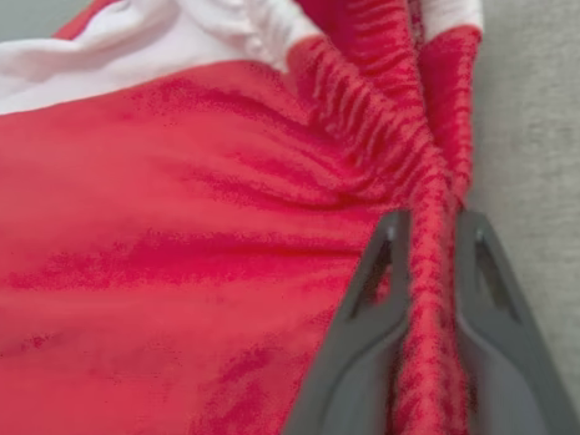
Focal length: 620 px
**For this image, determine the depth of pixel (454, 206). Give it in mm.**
101 millimeters from the camera.

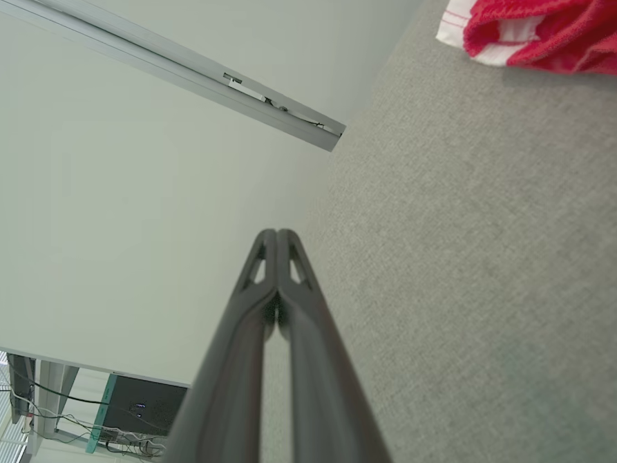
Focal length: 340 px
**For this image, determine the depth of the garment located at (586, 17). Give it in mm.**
116 millimeters from the camera.

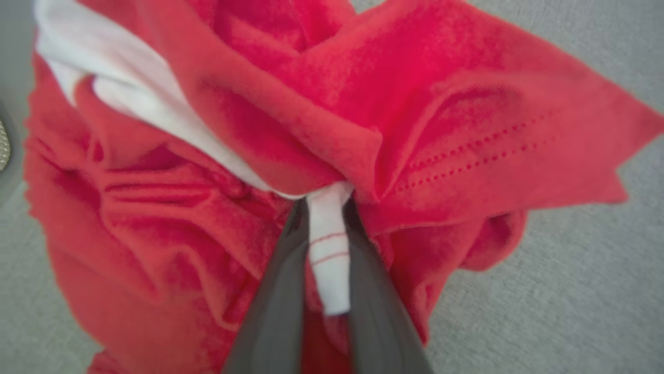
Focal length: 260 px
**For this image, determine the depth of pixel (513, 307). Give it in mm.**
94 millimeters from the camera.

